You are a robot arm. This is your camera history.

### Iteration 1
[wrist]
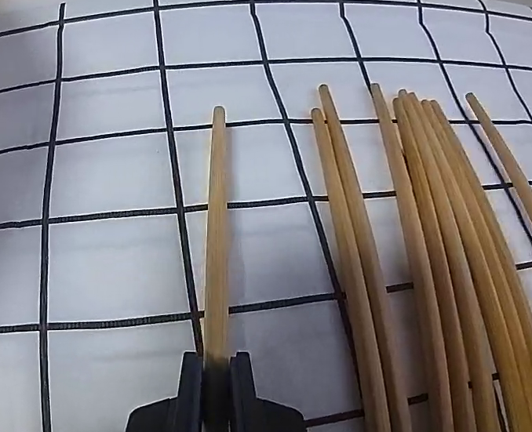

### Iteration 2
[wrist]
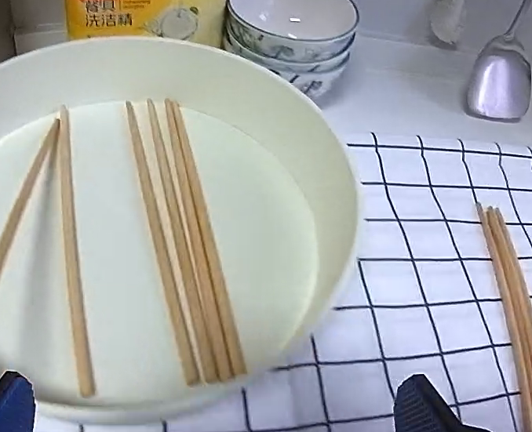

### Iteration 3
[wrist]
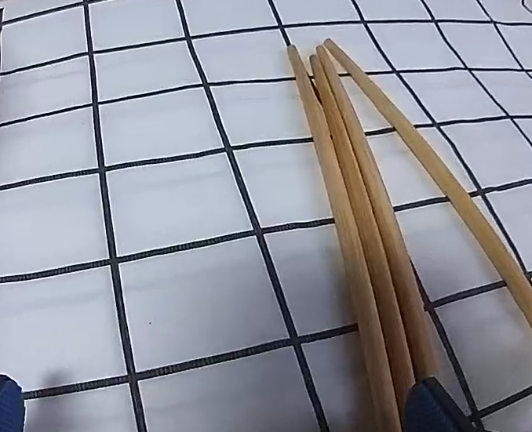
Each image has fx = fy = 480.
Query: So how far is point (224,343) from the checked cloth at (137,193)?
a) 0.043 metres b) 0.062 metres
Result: b
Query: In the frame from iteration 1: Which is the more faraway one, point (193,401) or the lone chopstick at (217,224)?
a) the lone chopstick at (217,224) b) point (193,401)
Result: a
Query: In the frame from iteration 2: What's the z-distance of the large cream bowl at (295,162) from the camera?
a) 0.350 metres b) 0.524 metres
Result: a
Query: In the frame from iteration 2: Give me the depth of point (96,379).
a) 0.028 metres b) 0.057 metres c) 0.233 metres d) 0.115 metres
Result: c
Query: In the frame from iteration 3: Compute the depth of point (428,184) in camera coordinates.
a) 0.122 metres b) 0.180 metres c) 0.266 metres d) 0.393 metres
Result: b
